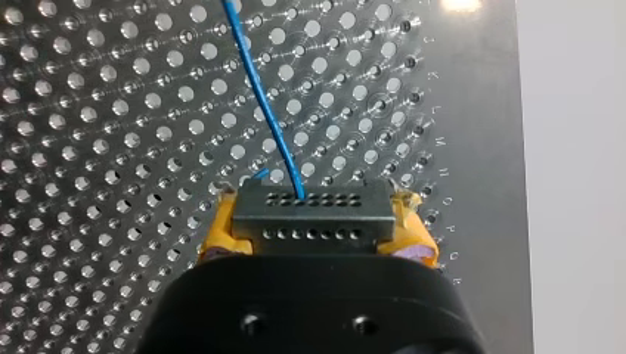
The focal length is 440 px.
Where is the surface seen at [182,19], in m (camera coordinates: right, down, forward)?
(-0.072, -0.091, 0.248)

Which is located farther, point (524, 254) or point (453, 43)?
point (524, 254)

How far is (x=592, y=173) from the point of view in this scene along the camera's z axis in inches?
11.56

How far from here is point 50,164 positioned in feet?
0.90

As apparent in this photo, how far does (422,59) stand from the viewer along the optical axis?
0.838ft

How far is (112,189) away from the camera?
0.923 ft

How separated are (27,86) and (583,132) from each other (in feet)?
1.12

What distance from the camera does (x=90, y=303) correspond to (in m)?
0.31

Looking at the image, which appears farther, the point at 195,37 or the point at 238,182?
the point at 238,182

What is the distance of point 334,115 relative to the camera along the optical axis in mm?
266

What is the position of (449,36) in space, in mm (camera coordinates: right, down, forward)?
(78, -83, 251)

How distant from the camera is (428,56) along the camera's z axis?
0.836ft

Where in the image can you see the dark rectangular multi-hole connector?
[310, 201]

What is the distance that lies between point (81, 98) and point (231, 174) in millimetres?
97

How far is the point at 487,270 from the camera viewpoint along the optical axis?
0.30 meters

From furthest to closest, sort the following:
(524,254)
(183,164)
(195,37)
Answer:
(524,254), (183,164), (195,37)

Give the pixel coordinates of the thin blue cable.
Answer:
(259, 96)

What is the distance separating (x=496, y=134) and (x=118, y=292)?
270 millimetres

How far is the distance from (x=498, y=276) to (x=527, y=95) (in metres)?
0.12
